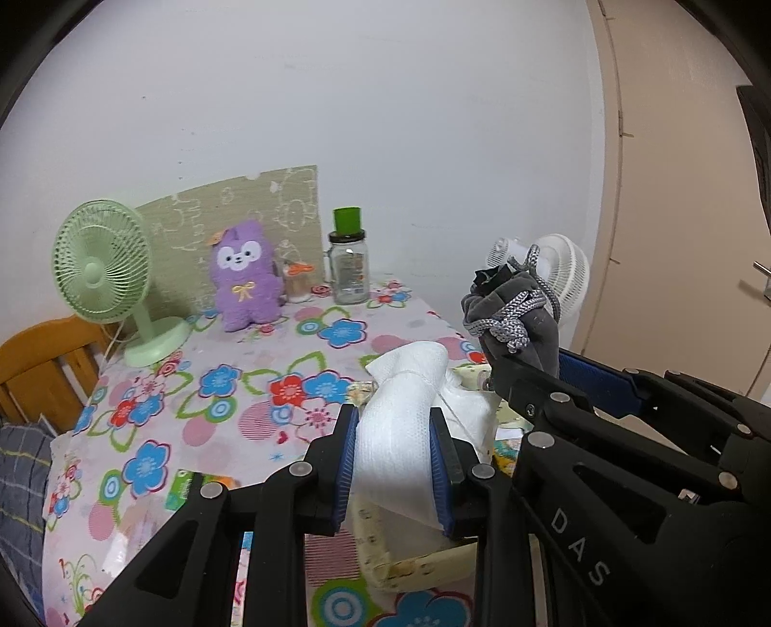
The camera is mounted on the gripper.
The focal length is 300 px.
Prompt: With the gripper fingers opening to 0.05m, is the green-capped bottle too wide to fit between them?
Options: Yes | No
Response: Yes

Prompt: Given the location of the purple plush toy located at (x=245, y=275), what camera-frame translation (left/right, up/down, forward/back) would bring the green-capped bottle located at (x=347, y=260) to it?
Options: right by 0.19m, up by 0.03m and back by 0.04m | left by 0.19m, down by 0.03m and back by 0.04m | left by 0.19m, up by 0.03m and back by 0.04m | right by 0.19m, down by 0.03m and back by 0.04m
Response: left by 0.19m, down by 0.03m and back by 0.04m

